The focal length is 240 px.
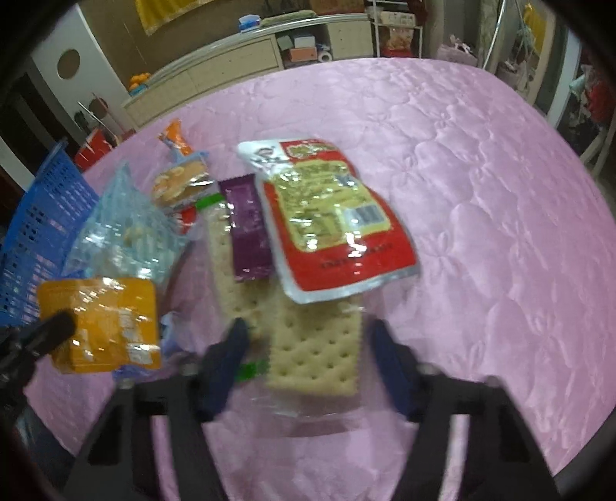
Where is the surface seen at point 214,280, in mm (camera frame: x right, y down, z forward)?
(-64, 13, 151)

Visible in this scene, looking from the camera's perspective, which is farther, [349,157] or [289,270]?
[349,157]

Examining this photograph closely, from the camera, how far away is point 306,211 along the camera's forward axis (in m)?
0.125

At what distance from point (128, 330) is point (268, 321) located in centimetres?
8.2

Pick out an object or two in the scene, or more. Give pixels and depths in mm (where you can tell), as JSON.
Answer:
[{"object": "red packet", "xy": [327, 216], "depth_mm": 125}, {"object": "clear-wrapped cracker pack", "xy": [316, 347]}, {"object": "purple bar", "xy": [248, 227], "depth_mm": 132}]

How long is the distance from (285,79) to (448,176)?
28.2cm

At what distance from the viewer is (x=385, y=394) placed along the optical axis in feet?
0.336

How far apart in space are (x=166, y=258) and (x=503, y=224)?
23.0cm

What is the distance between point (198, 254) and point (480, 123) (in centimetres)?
30.6

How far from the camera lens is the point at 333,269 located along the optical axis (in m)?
0.108

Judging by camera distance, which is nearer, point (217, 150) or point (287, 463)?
point (287, 463)

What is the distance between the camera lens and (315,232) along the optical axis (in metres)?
0.118

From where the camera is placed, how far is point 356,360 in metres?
0.097

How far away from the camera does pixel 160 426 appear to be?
109 mm

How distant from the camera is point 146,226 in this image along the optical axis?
0.117 m

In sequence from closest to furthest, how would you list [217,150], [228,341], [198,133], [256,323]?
[228,341] → [256,323] → [217,150] → [198,133]

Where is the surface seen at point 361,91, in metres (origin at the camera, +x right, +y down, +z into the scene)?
(0.063, -0.203, 0.223)

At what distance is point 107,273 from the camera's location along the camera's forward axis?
10.6 cm
